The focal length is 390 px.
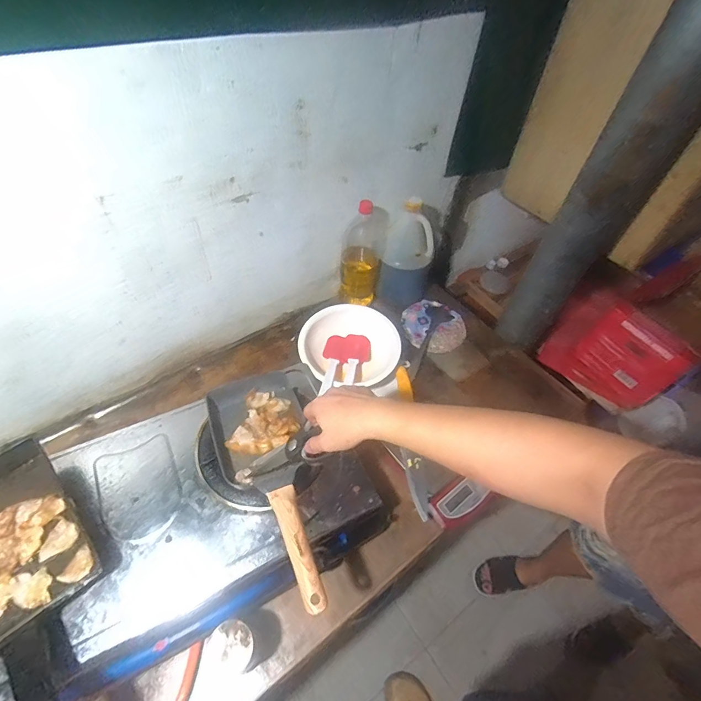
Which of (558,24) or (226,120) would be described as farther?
(558,24)

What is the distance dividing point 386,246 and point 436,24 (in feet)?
1.380

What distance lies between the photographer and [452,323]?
40.99 inches

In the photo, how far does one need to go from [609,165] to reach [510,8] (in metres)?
0.333

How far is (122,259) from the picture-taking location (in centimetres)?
64.4

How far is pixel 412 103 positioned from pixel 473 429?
0.682 metres

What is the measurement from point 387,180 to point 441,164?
16.7cm

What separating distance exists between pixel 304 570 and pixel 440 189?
0.918 meters

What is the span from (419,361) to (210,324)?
1.618 ft

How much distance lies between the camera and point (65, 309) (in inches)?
26.39

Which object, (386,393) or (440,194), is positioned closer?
(386,393)

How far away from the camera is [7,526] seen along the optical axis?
557mm

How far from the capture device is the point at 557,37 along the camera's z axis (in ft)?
2.576

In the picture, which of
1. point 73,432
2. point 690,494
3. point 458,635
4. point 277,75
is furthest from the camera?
point 458,635

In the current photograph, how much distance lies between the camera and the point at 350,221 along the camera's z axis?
90.7cm

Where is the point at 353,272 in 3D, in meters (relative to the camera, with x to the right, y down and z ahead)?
(0.008, -0.195, 0.981)

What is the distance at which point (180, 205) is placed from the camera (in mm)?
647

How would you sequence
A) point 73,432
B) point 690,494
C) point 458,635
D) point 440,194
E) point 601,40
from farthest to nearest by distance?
point 458,635, point 440,194, point 73,432, point 601,40, point 690,494

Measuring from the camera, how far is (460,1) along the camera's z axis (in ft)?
2.406

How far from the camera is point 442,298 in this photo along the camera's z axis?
111.2 centimetres

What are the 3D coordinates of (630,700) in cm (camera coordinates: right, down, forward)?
(77.2, 96.7, 107.6)

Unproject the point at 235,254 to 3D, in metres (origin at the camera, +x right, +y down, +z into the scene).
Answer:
(-0.234, -0.194, 0.791)
